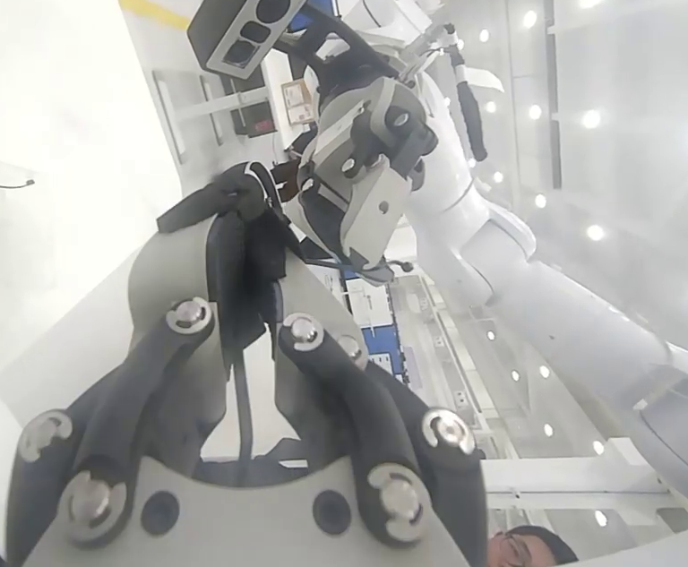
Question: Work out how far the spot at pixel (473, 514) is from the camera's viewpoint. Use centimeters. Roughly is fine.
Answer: I'd say 7 centimeters.

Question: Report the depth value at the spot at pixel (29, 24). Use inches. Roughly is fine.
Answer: I'd say 12 inches.

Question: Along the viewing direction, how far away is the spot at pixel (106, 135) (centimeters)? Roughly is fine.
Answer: The camera is 41 centimeters from the spot at pixel (106, 135).

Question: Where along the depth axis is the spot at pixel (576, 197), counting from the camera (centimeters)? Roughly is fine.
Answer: It's roughly 565 centimeters from the lens.

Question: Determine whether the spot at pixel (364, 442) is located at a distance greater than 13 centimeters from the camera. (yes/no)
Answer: No.

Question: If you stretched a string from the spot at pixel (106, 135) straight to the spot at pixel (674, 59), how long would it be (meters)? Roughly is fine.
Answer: Estimated: 5.48 meters.

